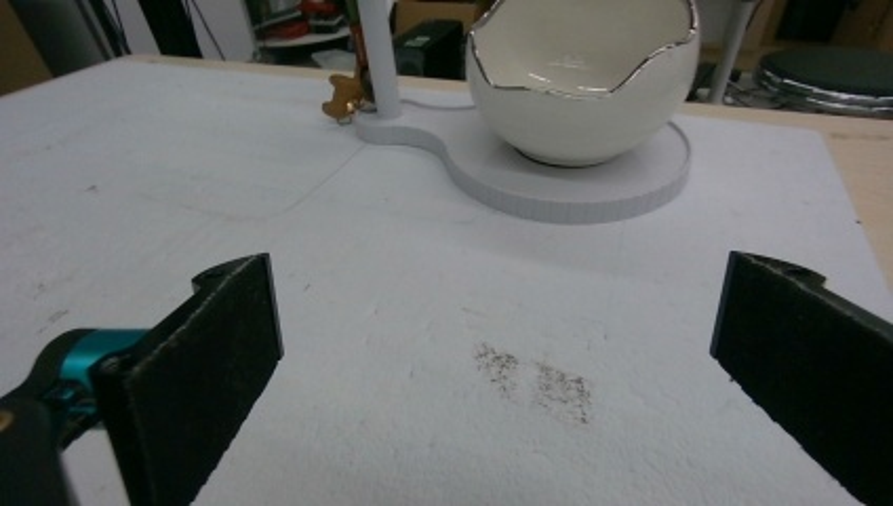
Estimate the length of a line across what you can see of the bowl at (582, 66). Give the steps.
True size: about 12.3 cm
Opposite edges: (470, 83), (689, 83)
Size in pixels = 689 - 470 = 219 px
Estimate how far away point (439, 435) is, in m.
0.17
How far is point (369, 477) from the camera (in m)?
0.16
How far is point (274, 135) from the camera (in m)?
0.39
